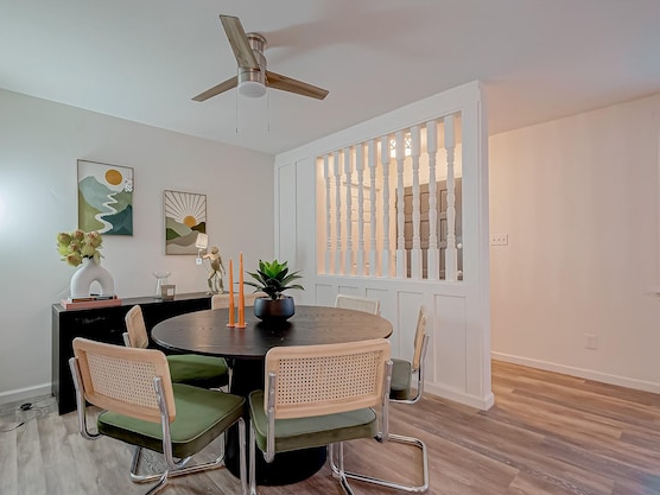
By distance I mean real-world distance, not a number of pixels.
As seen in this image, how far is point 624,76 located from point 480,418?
2664mm

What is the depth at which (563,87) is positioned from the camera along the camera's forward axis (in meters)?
2.68

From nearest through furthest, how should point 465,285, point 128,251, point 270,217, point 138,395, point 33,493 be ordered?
1. point 138,395
2. point 33,493
3. point 465,285
4. point 128,251
5. point 270,217

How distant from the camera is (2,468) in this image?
1.84 metres

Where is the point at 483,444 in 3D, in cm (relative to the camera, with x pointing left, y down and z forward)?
(-92, 118, 206)

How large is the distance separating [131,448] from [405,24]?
2.94 meters

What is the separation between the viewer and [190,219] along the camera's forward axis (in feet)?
12.0

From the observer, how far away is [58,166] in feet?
9.56

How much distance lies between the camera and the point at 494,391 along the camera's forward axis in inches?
113

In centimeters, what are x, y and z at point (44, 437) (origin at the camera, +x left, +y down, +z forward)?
(180, 120, 216)

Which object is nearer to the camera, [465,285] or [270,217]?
[465,285]

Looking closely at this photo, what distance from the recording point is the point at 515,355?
3568 mm

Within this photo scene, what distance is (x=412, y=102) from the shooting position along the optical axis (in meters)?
2.95

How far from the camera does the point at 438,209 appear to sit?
3.92 meters

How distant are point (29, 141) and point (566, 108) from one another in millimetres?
4556

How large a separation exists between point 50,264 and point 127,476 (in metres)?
1.99

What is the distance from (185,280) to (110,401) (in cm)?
249

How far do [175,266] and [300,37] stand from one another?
2.55 m

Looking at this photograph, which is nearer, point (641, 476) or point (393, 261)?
point (641, 476)

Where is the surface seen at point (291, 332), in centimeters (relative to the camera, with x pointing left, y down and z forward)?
(19, 42, 170)

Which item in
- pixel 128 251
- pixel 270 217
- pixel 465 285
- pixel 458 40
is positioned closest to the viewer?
pixel 458 40

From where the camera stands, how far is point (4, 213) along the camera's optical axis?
2.66 meters

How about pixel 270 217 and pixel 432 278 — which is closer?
pixel 432 278
